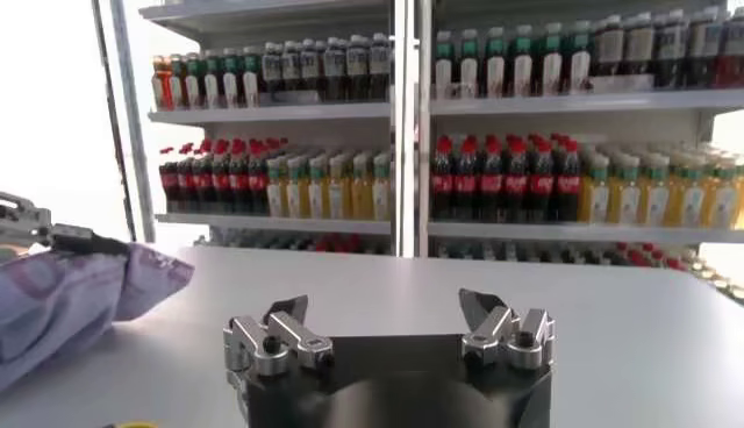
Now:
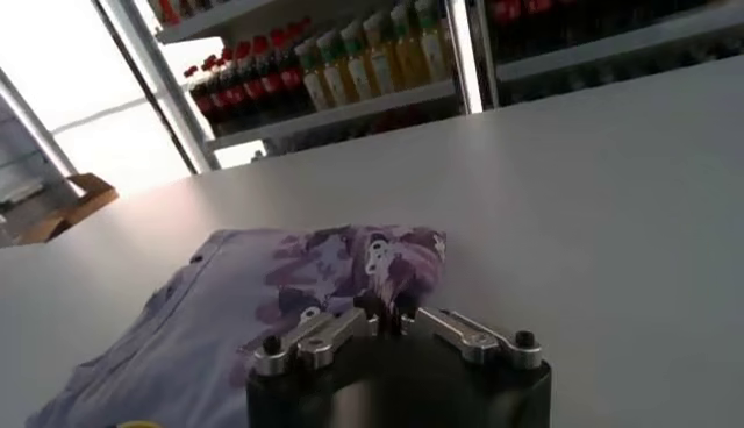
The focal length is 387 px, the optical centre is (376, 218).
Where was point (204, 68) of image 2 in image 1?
[180, 151]
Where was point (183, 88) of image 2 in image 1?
[148, 160]
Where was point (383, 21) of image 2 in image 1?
[346, 162]
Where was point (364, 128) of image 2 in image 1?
[307, 241]
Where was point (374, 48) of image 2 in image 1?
[334, 180]
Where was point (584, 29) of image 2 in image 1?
[495, 213]
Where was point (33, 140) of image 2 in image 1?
out of view
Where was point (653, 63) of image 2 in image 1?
[545, 251]
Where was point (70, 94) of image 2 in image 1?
[27, 129]
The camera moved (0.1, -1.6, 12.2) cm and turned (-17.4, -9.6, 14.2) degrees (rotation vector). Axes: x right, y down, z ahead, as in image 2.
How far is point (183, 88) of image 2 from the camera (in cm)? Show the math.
In image 1: (148, 160)
Lens distortion: small
With the camera's turn undone = (148, 160) rotated by (17.4, 9.6, -14.2) degrees = (194, 94)
Disparity in x = 194 - 183 = 11 px
Pixels from centre = 194 - 376 = -182 px
Depth = (focal length · move right - pixels from centre · move ahead) / disparity = (387 · 0.1 - (-182) · 12.2) / 11 = (38.7 - (-2220.4)) / 11 = 2259.1 / 11 = 205.4 cm
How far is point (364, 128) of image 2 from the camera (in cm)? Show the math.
In image 1: (307, 241)
Lens distortion: small
With the camera's turn undone = (307, 241) rotated by (17.4, 9.6, -14.2) degrees = (365, 132)
Disparity in y = 132 - 128 = 4 px, too small to triangulate
Depth ≈ 136.7 cm
